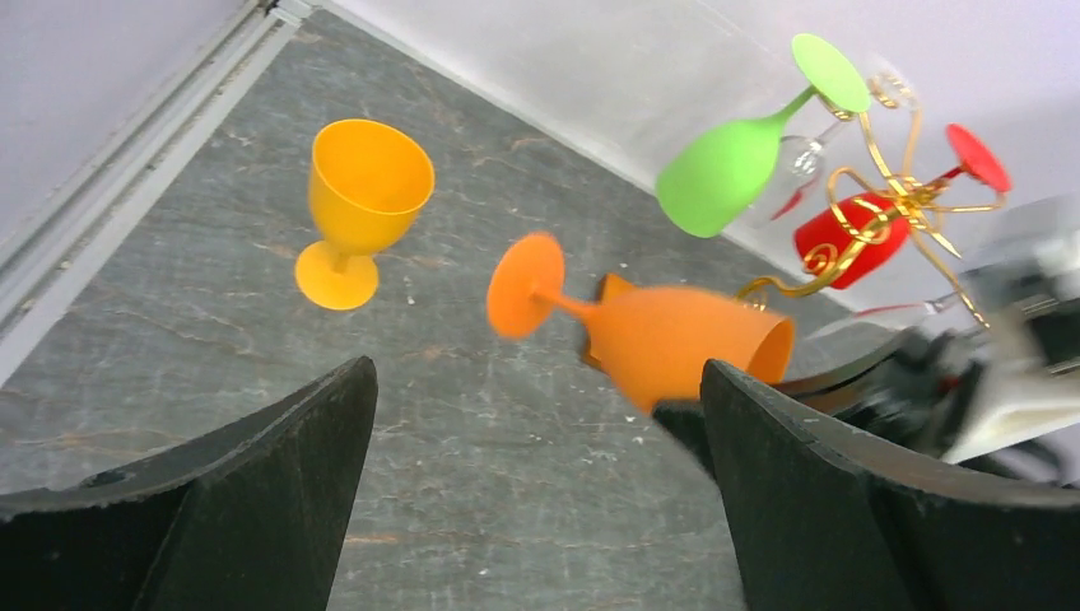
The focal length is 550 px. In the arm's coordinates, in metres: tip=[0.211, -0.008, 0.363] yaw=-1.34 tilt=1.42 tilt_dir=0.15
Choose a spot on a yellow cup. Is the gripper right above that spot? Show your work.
Yellow cup: pixel (372, 171)
Where the gripper would land: (332, 536)
Gap right in the picture ~ -0.036 m (measured parallel to the ground, though from here the point appears right of the landing spot)
Gap up in the picture ~ 0.255 m
Picture right, in the arm's axes = (cos(yaw), sin(yaw)) = (cos(-1.34), sin(-1.34)) = (0.229, -0.973)
Picture up, in the arm's axes = (-sin(yaw), cos(yaw)) = (0.973, 0.229)
Move = gap right * picture right + gap up * picture up = -0.036 * (0.229, -0.973) + 0.255 * (0.973, 0.229) = (0.240, 0.093) m
New position = tip + move = (0.211, -0.008) + (0.240, 0.093) = (0.451, 0.085) m
Length of the move = sqrt(0.240**2 + 0.093**2) = 0.257 m
Lined up (within 0.02 m)? 0.257 >= 0.02, so no
